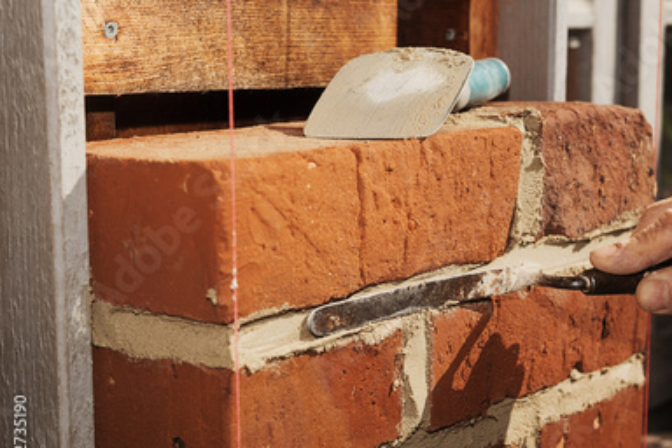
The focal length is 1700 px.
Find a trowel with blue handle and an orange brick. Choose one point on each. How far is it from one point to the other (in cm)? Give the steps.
Trowel with blue handle: at (403, 93), depth ≈ 92.1 cm
Orange brick: at (291, 214), depth ≈ 83.6 cm
Offset across the image ≈ 8.7 cm
Depth offset = 92.1 - 83.6 = 8.5 cm
Total distance = √(offset across the image² + depth offset²) = √(8.7² + 8.5²) = 12.2 cm
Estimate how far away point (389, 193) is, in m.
0.888
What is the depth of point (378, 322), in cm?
89.7
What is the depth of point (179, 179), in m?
0.814
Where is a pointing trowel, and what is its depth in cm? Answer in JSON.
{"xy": [485, 289], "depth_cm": 94.8}
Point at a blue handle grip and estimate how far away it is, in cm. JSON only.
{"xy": [485, 83], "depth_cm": 100.9}
